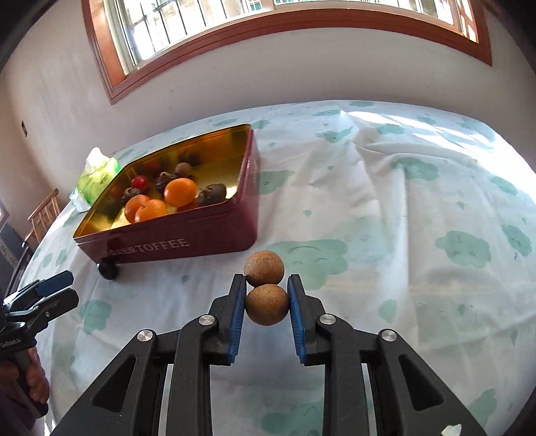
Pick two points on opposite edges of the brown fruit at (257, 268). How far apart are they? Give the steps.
Physical size ≈ 2.3 cm
Opposite edges: (244, 270), (283, 265)
Size in the image = √((283 − 244)² + (270 − 265)²) = 39 px
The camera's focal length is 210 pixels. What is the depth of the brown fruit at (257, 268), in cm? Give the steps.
Depth = focal length × physical size / size in the image = 210 × 2.3 / 39 = 12.4 cm
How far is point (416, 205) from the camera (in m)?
0.16
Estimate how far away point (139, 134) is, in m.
0.75
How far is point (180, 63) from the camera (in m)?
0.49
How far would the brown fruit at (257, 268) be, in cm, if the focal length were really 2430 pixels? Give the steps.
Depth = focal length × physical size / size in the image = 2430 × 2.3 / 39 = 143.3 cm
